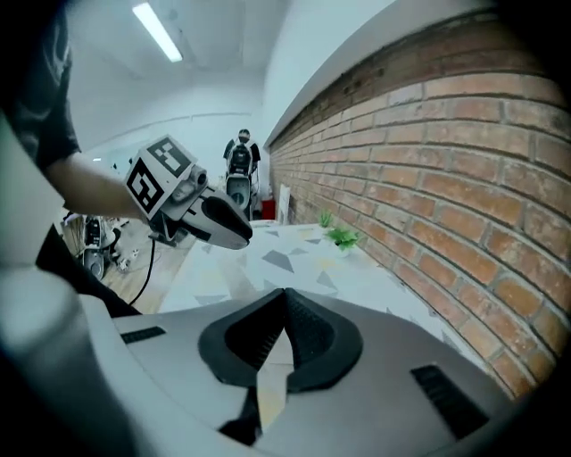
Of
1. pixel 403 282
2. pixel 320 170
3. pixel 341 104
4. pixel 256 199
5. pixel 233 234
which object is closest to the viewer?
pixel 233 234

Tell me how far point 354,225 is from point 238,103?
308.5 centimetres

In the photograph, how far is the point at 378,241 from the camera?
1.258 feet

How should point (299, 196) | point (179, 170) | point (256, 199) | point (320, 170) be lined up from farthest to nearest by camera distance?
point (256, 199)
point (299, 196)
point (320, 170)
point (179, 170)

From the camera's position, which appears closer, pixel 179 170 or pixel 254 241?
pixel 179 170

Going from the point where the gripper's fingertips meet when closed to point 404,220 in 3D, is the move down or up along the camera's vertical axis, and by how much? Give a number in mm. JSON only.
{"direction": "up", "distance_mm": 65}

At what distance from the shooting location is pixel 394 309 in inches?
9.08

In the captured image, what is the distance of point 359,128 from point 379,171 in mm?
196

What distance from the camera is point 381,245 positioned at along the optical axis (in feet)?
1.224

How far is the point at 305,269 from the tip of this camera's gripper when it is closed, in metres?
0.281

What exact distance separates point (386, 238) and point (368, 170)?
0.766ft

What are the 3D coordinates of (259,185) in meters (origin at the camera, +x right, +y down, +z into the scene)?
(-0.548, -0.791, 2.554)

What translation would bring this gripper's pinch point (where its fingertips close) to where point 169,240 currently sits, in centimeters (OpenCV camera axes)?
(-15.4, -3.2, 4.3)

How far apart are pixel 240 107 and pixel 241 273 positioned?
10.129 feet

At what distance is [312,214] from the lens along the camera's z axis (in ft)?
2.782

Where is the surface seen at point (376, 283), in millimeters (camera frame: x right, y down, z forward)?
(245, 158, 312)

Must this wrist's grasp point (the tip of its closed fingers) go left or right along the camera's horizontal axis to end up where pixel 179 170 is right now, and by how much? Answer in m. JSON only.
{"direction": "left", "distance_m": 0.123}

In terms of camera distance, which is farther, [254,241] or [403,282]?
[254,241]

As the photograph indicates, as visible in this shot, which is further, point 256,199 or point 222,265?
point 256,199

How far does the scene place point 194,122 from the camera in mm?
1945

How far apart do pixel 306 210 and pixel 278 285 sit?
2.274 feet

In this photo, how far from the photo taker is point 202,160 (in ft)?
7.502

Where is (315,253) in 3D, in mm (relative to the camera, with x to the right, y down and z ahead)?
(95, 96, 444)

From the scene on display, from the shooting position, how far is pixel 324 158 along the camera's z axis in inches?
25.96

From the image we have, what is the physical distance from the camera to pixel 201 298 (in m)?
0.252

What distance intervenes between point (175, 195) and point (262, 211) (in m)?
2.059

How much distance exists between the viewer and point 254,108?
2140mm
